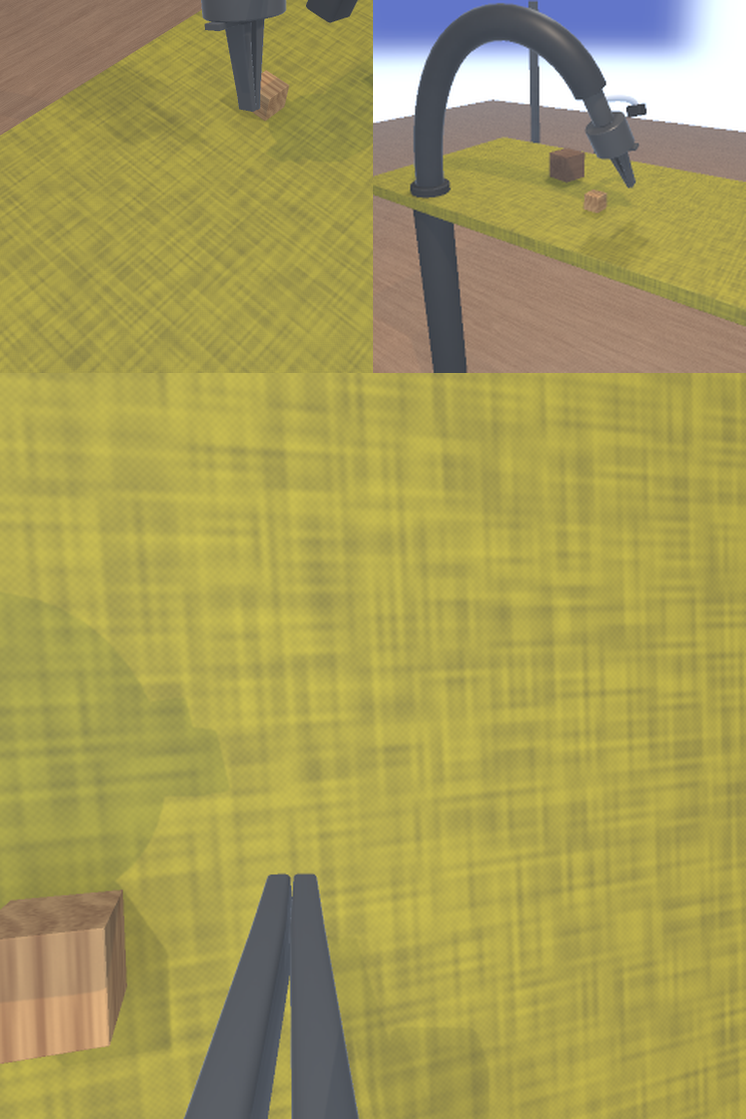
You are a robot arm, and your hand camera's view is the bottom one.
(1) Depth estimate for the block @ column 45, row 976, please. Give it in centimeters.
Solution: around 13.6 centimeters
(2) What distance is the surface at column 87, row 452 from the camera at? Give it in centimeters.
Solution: around 16.4 centimeters
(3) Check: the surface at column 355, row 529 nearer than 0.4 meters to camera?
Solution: yes
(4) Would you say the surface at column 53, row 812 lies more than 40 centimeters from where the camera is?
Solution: no
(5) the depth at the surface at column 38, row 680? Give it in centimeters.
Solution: around 16.2 centimeters
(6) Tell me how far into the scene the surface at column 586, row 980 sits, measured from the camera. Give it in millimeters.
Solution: around 238 millimeters
